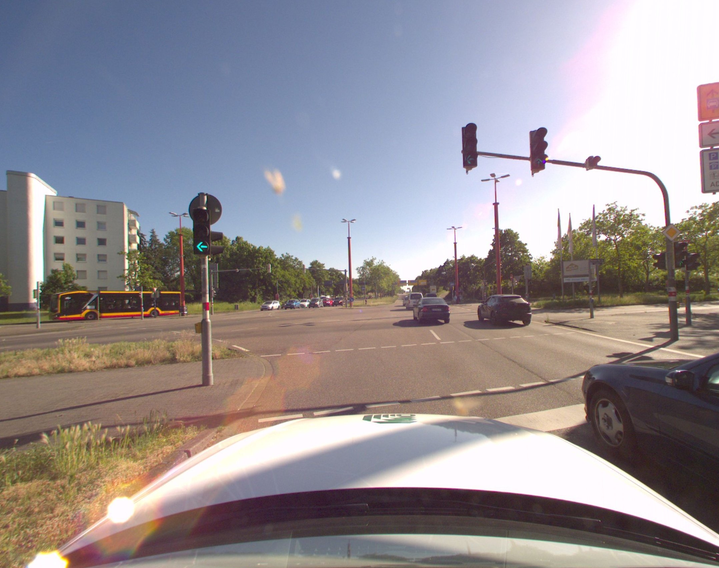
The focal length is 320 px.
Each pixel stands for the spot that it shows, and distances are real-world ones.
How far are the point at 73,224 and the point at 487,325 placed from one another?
6910 cm

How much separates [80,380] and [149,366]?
138cm

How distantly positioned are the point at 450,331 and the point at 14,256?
66.1m

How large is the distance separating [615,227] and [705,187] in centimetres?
2901

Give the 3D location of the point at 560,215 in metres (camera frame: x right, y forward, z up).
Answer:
(20.89, 32.07, 7.01)

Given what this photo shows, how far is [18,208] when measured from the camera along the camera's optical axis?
52052 millimetres

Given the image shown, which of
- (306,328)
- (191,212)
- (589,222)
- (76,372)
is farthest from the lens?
(589,222)

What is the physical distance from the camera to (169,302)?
44.0m

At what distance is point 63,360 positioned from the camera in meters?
8.53

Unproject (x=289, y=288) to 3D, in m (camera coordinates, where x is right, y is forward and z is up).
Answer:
(-16.18, 78.18, -1.03)

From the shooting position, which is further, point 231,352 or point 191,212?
point 231,352

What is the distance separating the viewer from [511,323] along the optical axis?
1597cm

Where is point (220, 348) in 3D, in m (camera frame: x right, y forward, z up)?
(-4.08, 9.99, -1.90)

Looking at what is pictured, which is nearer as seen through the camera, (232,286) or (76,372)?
(76,372)

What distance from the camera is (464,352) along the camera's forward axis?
840 centimetres

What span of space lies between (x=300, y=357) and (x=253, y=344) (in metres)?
3.46

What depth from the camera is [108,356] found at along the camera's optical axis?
28.8 feet

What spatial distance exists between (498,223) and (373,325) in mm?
19889

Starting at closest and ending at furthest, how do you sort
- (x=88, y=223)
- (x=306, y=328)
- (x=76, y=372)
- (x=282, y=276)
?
(x=76, y=372)
(x=306, y=328)
(x=88, y=223)
(x=282, y=276)

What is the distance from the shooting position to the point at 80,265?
190ft

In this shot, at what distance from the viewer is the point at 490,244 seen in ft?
211

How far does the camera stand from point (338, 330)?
48.6 ft

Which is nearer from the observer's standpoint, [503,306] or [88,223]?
[503,306]
